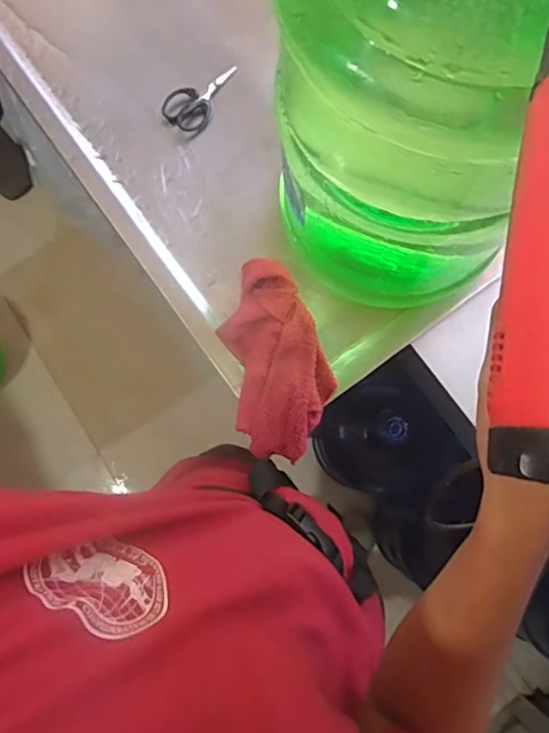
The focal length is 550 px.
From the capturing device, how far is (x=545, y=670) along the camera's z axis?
4.684ft

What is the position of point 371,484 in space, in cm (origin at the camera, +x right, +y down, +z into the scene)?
(19.3, 23.6, 109.4)

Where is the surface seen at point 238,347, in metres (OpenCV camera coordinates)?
(-0.041, -0.022, 0.625)

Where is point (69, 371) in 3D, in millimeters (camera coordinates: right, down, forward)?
(-646, 15, 1715)

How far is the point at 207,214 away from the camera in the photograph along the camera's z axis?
680mm

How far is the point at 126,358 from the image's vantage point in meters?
1.745

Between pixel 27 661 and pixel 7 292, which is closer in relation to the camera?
pixel 27 661

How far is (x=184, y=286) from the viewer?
0.646m

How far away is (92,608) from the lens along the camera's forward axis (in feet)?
0.818

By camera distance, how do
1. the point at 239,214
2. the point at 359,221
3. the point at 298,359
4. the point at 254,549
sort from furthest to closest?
the point at 239,214 > the point at 298,359 > the point at 359,221 > the point at 254,549

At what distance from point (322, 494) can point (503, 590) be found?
1174mm

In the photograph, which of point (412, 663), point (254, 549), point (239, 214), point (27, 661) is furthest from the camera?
point (239, 214)

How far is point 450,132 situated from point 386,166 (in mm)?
121

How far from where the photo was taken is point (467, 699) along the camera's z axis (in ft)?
1.093

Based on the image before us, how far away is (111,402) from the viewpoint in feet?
5.776

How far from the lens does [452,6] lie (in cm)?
27.2

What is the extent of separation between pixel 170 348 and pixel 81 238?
0.424m

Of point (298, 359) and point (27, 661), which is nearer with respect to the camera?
point (27, 661)

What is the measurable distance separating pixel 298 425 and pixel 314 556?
0.151 metres

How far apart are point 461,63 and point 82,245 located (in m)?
1.498

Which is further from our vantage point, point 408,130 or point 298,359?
point 298,359

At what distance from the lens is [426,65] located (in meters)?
0.286

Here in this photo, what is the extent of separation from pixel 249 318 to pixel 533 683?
1415 mm
